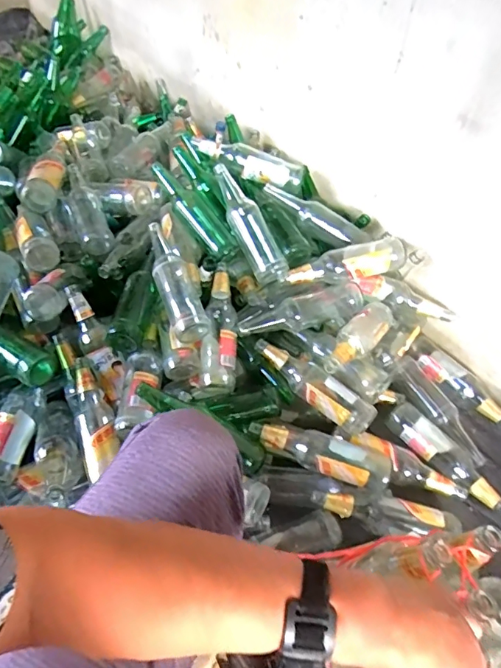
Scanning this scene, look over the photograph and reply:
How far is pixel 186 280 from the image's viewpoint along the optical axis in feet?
3.101

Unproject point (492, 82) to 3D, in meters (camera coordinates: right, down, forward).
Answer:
(0.379, -0.393, 0.740)

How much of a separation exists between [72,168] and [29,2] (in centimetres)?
148.1

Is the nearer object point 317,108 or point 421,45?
point 421,45

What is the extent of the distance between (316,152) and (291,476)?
0.763m

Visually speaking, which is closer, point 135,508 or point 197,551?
point 197,551

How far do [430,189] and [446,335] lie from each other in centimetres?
32.5

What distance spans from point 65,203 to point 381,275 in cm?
73.6

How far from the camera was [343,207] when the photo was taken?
114.3cm

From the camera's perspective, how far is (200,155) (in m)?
1.081

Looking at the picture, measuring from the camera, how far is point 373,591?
1.116 ft

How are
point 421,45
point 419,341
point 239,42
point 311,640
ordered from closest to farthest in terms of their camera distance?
1. point 311,640
2. point 421,45
3. point 419,341
4. point 239,42

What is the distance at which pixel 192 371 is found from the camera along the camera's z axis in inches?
36.12

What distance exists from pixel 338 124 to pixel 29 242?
0.710m

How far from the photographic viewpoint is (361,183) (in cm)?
108.4

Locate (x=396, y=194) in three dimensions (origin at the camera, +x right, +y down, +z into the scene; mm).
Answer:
(313, -299, 1011)

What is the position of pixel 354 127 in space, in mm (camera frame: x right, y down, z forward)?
(227, -451, 1036)

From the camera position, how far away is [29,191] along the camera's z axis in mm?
995

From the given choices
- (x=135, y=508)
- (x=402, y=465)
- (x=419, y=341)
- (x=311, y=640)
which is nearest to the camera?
(x=311, y=640)

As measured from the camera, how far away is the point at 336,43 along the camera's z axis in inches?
38.32

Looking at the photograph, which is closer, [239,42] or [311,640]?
[311,640]

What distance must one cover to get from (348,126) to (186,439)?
871 mm

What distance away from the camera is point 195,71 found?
145.2 cm
